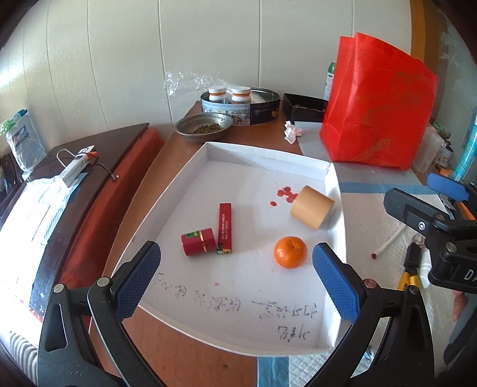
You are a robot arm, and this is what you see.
### Counting pixel columns from the left edge, does the tan tape roll sit in a lower-numbered column than the slim red lighter? Answer in JSON.
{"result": "no"}

### Making a two-panel strip of the tan tape roll and the slim red lighter arranged as they are in the photo, which panel goes on the right, the tan tape roll or the slim red lighter? Answer in JSON.
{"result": "the tan tape roll"}

